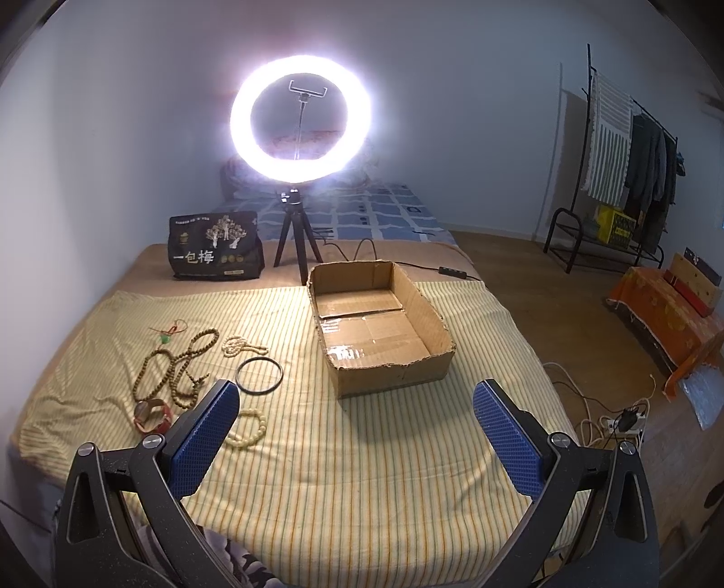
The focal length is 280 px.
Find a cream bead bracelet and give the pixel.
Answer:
(249, 430)

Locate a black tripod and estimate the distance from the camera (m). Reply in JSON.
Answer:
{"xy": [295, 203], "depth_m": 0.545}

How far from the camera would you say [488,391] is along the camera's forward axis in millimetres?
95

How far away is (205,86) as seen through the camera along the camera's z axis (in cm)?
83.1

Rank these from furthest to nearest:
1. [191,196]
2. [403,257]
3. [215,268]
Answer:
[191,196], [403,257], [215,268]

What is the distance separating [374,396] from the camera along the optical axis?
359mm

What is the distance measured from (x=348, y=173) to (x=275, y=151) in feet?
2.78

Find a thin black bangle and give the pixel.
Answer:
(259, 376)

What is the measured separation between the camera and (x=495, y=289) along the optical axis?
4.196 ft

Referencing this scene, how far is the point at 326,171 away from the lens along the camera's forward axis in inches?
20.15

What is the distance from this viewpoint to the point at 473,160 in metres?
1.63

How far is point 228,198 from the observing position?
126.2cm

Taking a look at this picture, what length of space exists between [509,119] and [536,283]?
1.17 metres

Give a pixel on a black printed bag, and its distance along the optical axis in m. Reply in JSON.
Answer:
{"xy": [215, 247], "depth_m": 0.566}

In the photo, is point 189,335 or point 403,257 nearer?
point 189,335

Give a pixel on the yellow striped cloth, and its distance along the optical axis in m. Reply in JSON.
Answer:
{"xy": [362, 475], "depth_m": 0.266}

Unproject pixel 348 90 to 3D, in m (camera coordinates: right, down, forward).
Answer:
(-0.015, -0.400, 0.419)

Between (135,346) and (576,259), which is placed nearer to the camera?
(135,346)

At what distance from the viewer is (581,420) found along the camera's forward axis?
61.2 cm

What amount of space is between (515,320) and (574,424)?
55.4 cm

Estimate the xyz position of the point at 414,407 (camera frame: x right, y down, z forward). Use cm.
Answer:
(7.7, 14.1, 34.5)

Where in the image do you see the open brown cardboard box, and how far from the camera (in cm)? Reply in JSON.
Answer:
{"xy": [384, 326], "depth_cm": 47.4}

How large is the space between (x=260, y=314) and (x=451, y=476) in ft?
1.34
